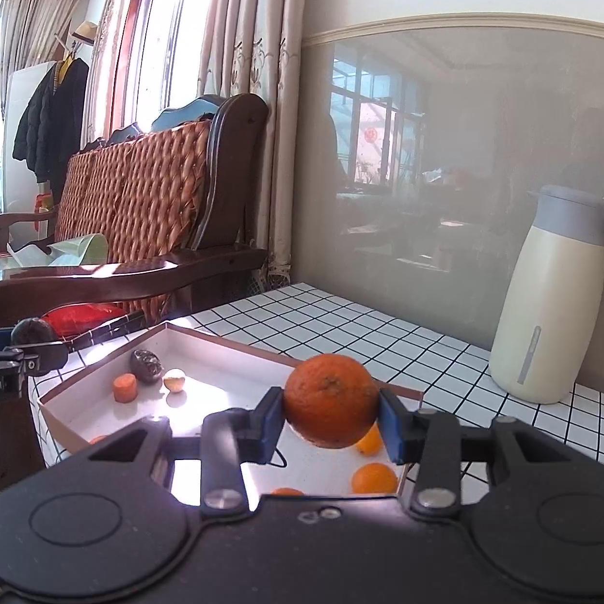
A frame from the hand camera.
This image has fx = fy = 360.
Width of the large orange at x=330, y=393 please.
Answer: 0.033 m.
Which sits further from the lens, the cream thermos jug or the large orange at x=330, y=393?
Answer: The cream thermos jug.
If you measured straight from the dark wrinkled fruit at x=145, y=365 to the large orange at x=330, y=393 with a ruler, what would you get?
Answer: 0.330 m.
